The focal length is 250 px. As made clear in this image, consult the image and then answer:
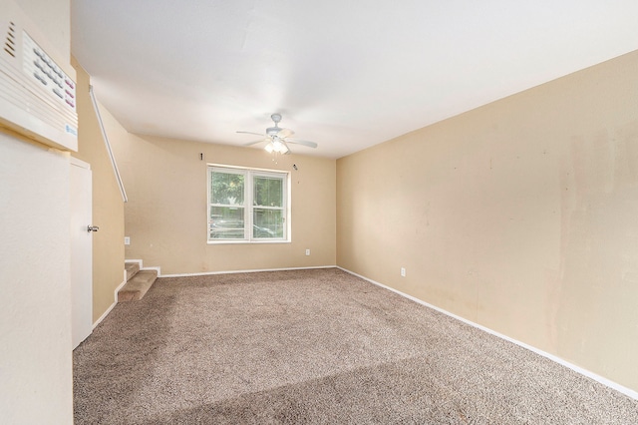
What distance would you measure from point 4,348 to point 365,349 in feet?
7.19

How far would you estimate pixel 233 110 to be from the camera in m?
3.01

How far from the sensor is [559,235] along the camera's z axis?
2.14m

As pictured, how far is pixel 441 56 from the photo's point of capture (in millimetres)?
1950

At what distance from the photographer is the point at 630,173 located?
1810 mm

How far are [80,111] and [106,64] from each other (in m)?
0.46

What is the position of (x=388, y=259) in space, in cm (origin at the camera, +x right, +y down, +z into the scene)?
(112, 76, 409)

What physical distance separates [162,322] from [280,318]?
1.21 meters

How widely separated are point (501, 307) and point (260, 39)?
3208mm

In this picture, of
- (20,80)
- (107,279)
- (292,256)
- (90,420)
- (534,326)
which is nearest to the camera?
(20,80)

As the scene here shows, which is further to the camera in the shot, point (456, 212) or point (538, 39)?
point (456, 212)

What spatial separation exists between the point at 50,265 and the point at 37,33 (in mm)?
630

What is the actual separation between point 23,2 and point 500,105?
10.8 ft

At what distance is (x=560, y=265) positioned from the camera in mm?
2129

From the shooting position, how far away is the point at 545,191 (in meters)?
2.23

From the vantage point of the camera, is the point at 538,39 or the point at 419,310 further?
the point at 419,310

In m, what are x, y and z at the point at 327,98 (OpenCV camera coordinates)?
(0.09, -1.20, 2.68)

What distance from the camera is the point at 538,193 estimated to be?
7.47 feet

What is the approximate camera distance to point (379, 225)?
4.30m

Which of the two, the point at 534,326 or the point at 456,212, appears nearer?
the point at 534,326

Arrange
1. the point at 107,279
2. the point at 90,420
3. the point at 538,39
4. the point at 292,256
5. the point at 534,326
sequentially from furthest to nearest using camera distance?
the point at 292,256 → the point at 107,279 → the point at 534,326 → the point at 538,39 → the point at 90,420

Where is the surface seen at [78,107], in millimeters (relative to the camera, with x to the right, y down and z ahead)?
(-2027, -886, 2139)

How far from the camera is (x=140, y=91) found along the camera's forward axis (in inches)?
103
